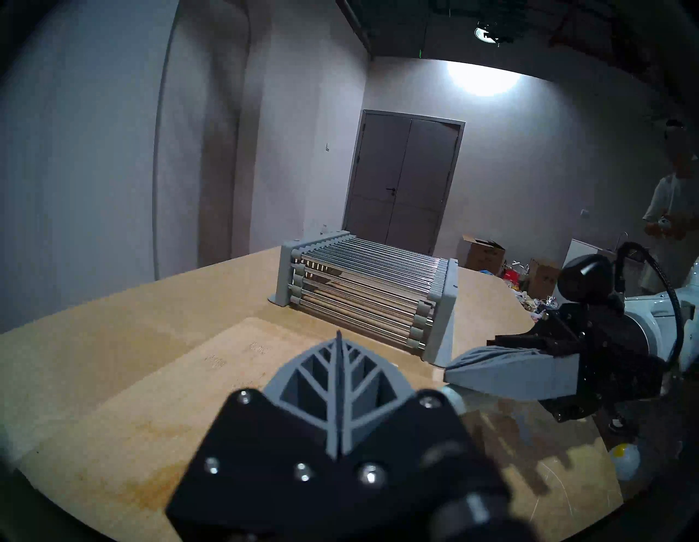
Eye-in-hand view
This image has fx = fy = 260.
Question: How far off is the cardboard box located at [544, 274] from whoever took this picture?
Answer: ~119.6 inches

